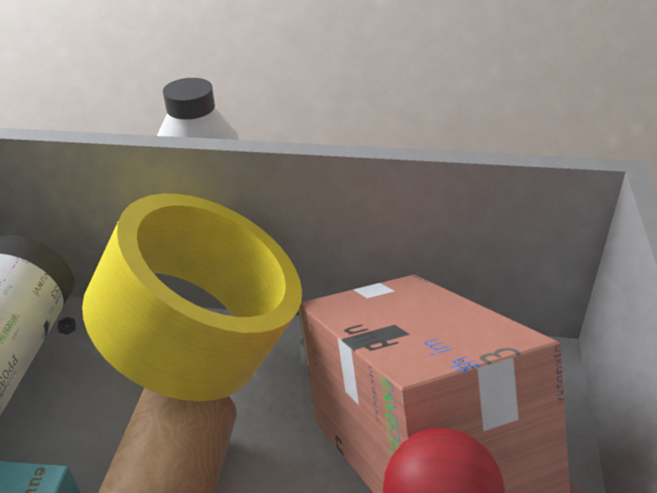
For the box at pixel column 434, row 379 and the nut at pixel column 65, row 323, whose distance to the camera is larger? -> The nut
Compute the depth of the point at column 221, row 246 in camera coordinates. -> 14.8 inches
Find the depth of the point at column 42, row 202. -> 16.1 inches
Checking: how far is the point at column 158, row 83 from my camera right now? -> 32.8 inches
